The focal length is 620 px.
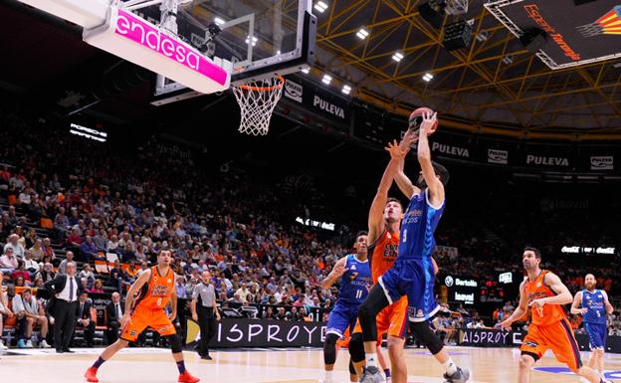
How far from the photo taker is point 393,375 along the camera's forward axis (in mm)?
5047

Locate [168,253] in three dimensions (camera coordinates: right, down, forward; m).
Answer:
(-1.94, 0.85, 8.52)

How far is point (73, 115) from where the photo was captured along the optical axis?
23.9 metres

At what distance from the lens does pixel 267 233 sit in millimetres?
26375

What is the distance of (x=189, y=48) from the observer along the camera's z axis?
7637 mm

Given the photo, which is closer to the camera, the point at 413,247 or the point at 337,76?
the point at 413,247

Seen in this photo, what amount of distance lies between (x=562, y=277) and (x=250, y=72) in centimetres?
2996

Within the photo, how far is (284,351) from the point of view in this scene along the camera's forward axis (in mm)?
16562

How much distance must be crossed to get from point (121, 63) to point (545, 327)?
15.0m

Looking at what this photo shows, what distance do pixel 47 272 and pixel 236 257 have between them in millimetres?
8696

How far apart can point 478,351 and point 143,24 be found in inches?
721

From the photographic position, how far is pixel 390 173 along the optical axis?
18.8 ft

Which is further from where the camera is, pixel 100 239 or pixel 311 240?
pixel 311 240

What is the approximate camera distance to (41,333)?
13492 mm

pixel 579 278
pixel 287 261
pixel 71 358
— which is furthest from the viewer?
pixel 579 278

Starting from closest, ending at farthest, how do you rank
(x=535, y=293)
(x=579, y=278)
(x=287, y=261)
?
(x=535, y=293), (x=287, y=261), (x=579, y=278)

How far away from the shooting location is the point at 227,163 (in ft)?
97.9

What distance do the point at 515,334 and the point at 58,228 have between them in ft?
67.7

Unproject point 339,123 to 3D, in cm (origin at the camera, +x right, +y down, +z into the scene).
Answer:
(130, -301, 2759)

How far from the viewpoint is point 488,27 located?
2439 cm

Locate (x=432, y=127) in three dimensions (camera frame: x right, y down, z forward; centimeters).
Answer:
(103, -54, 525)

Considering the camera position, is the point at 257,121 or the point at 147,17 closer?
the point at 147,17

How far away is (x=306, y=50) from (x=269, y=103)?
19.8 feet
